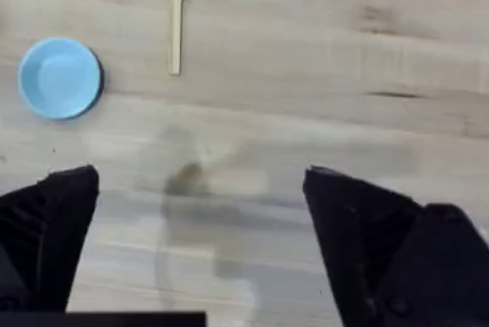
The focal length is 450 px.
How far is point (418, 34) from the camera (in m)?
0.44
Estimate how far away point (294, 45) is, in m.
0.44
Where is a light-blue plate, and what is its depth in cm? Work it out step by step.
Location: (60, 66)
Edge pixels: (19, 78), (101, 78)
Size in pixels = 101 - 19 = 82 px
Actual size: about 7.9 cm
Depth = focal length * actual size / size in pixels = 450 * 7.9 / 82 = 43.4 cm
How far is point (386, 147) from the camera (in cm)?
43.5
